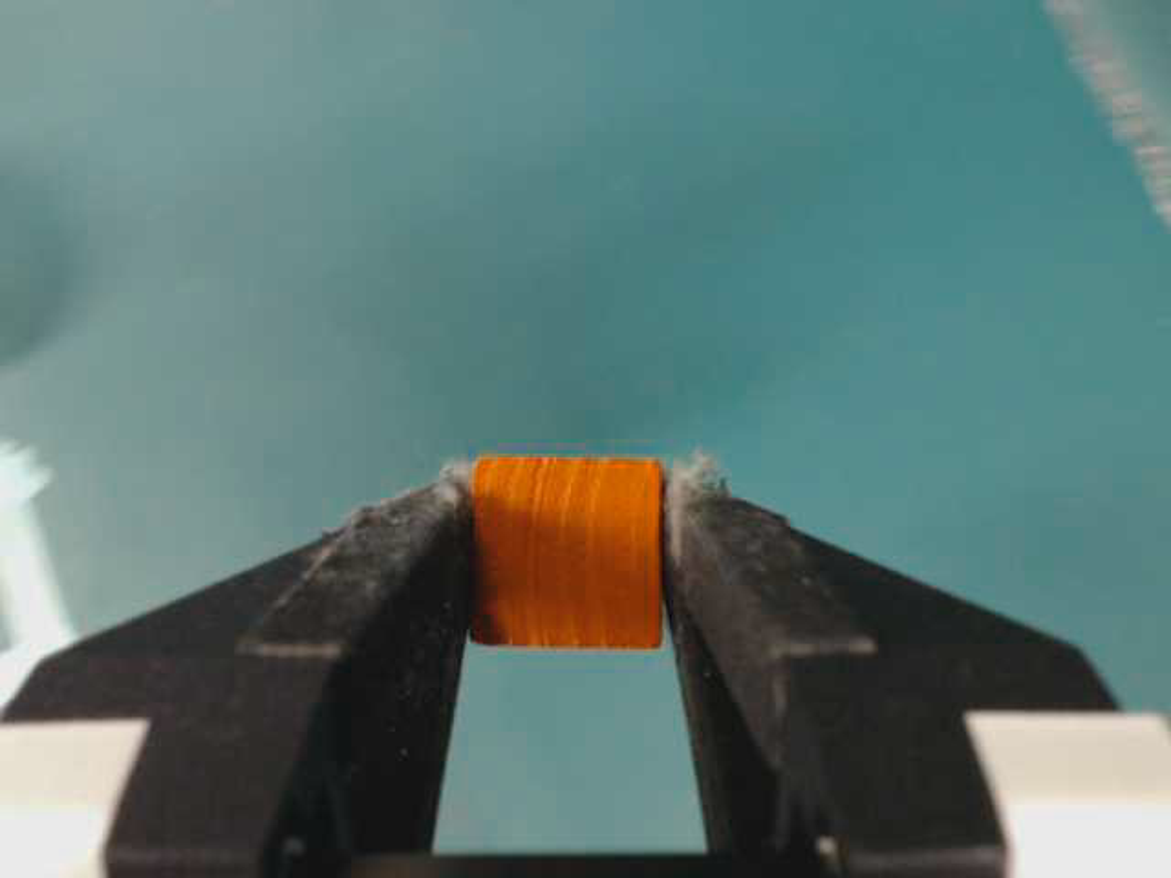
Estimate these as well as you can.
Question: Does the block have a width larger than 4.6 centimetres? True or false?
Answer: false

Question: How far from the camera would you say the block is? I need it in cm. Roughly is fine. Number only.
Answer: 14

